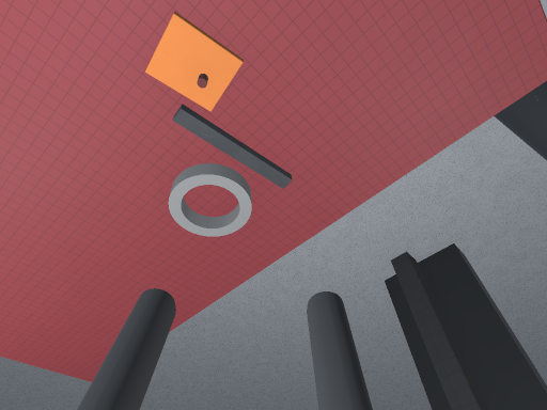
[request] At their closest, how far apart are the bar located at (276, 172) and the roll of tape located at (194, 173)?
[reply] 2.1 cm
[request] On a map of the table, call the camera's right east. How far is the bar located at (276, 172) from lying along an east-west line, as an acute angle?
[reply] 39 deg
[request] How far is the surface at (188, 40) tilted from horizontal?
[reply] 0 deg
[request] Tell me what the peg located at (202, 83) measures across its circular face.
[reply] 1.0 cm
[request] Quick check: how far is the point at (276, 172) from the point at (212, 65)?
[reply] 14.7 cm
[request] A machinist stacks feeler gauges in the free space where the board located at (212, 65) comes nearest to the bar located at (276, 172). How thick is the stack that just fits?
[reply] 1.3 cm
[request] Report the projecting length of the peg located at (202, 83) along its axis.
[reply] 1.4 cm
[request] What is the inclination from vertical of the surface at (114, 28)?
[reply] 90 deg
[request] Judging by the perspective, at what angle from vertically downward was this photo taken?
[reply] 41 deg
